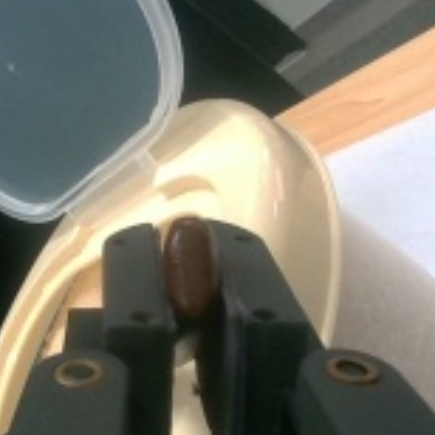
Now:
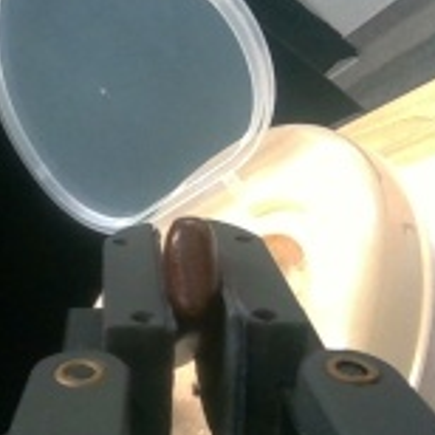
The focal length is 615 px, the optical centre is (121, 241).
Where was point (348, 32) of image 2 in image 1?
[296, 25]
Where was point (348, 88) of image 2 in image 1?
[295, 81]
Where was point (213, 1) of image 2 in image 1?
out of view
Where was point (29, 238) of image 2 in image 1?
out of view
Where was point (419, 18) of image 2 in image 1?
[364, 11]
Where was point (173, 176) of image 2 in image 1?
[90, 158]
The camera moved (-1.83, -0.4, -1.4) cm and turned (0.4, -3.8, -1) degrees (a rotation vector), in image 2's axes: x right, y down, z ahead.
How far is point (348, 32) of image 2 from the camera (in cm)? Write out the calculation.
Match in image 1: (296, 25)
Lens distortion: small
Without the rotation = (296, 25) rotated by (-0.4, 3.8, 1) degrees = (344, 29)
Shift in x = 344 − 348 = -4 px, too small to triangulate
Depth ≈ 200.6 cm
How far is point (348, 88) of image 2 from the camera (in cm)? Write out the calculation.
Match in image 1: (295, 81)
Lens distortion: small
Without the rotation = (295, 81) rotated by (-0.4, 3.8, 1) degrees = (342, 86)
Shift in x = 342 − 348 = -6 px, too small to triangulate
Depth ≈ 194.4 cm
